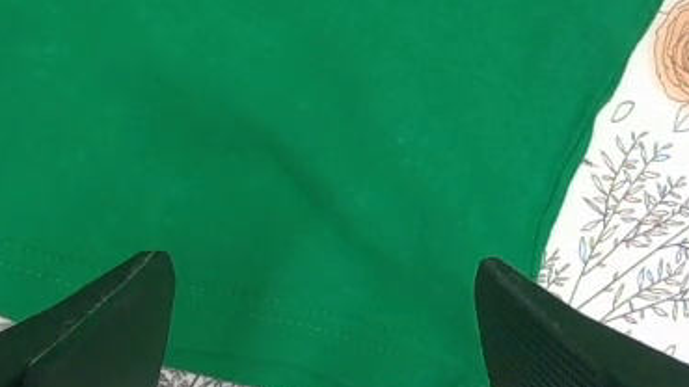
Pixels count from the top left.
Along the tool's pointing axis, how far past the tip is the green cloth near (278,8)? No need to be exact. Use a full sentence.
The forward offset of the green cloth from the gripper's fingertips along the tool axis is 9 cm.
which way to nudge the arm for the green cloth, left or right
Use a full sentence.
With the gripper as reference, the green cloth sits to the left.
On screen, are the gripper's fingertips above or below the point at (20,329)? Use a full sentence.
In the camera image, the gripper's fingertips are above the point at (20,329).
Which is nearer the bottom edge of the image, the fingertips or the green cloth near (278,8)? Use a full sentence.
The fingertips are nearer the bottom of the image than the green cloth near (278,8).
